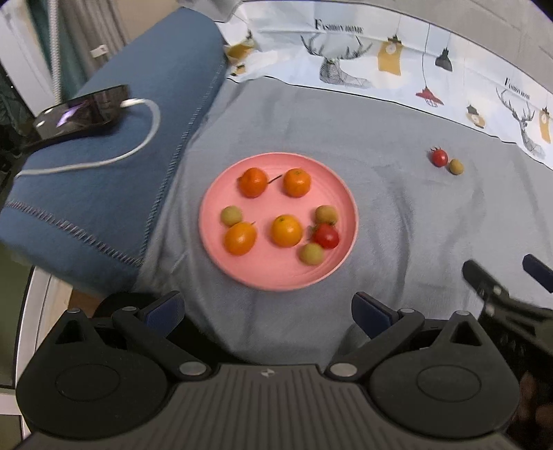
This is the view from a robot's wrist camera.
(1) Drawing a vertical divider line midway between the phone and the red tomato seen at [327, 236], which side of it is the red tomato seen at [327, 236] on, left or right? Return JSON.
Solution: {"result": "right"}
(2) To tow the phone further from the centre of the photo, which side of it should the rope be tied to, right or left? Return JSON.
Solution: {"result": "left"}
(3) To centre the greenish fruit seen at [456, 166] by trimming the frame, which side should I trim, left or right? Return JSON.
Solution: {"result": "left"}
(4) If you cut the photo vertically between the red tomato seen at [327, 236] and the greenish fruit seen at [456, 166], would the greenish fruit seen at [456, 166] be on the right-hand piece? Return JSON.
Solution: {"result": "yes"}
